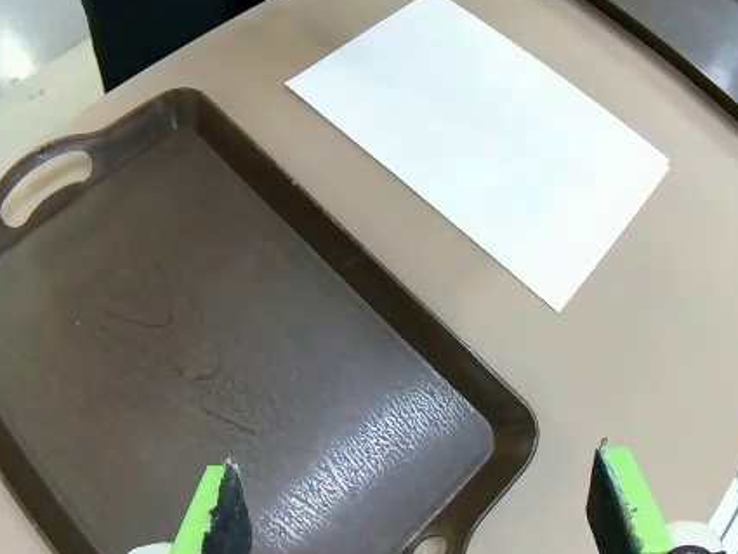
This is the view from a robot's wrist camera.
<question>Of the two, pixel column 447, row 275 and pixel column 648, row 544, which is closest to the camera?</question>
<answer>pixel column 648, row 544</answer>
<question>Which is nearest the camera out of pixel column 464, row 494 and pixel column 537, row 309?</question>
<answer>pixel column 464, row 494</answer>
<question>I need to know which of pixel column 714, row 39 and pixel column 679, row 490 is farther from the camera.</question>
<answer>pixel column 714, row 39</answer>
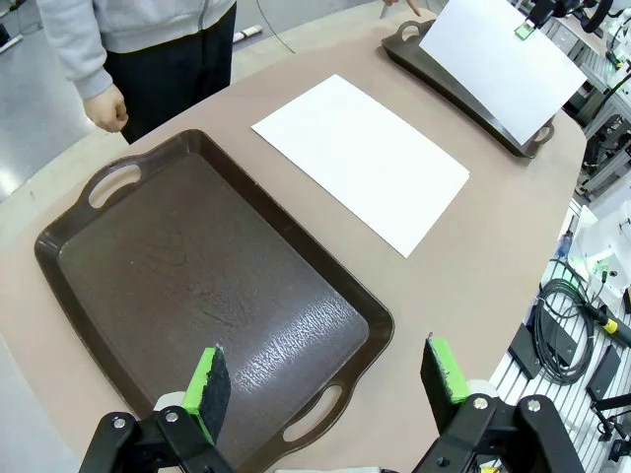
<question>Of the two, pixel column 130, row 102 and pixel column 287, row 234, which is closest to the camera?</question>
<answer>pixel column 287, row 234</answer>
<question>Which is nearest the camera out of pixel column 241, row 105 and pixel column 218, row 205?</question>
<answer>pixel column 218, row 205</answer>
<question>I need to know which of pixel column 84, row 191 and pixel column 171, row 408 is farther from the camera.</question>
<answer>pixel column 84, row 191</answer>
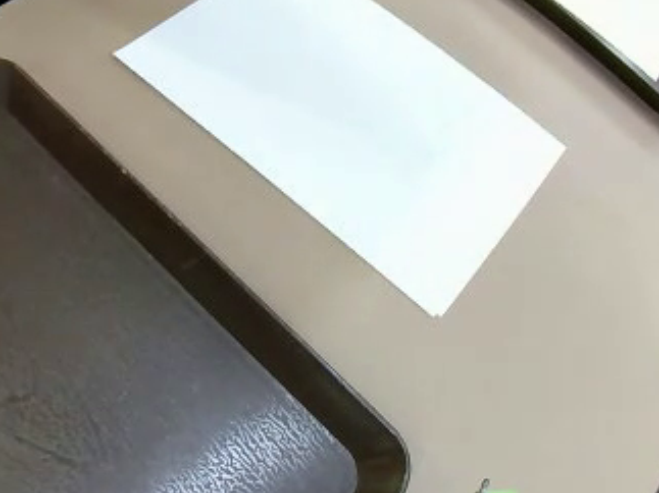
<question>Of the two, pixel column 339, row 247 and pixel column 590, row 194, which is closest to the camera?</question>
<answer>pixel column 339, row 247</answer>
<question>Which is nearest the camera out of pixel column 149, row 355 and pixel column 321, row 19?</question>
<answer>pixel column 149, row 355</answer>
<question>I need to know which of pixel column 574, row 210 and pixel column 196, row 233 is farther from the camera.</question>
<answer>pixel column 574, row 210</answer>
